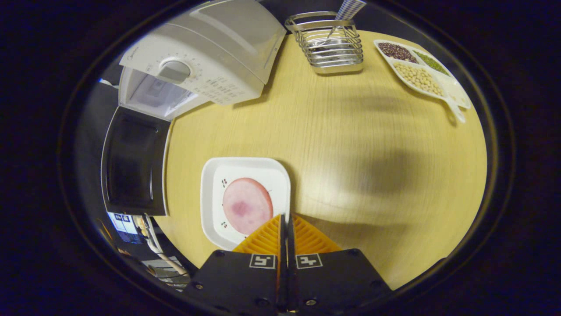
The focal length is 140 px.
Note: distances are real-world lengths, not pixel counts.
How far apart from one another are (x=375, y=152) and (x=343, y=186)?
4.5 cm

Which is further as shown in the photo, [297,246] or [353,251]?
[297,246]

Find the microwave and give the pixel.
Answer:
(206,57)

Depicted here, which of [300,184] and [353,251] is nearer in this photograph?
[353,251]

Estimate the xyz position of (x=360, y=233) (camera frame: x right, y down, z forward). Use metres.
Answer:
(0.075, 0.076, 0.102)

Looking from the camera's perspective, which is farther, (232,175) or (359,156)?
(232,175)

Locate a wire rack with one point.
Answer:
(328, 43)

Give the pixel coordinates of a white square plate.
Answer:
(245,169)

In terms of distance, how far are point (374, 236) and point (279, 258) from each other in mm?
94

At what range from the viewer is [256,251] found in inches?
2.94

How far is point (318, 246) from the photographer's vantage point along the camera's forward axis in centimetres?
8.1

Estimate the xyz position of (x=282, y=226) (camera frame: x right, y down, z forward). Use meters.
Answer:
(0.001, 0.064, 0.112)

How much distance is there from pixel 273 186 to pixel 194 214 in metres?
0.19

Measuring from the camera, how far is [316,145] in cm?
13.2

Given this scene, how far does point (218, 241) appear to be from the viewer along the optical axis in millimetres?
160

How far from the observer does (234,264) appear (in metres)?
0.05

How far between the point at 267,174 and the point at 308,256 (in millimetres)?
102

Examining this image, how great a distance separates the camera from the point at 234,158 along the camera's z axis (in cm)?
15.7

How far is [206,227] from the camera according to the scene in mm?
170

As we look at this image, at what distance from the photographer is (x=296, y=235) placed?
98 millimetres
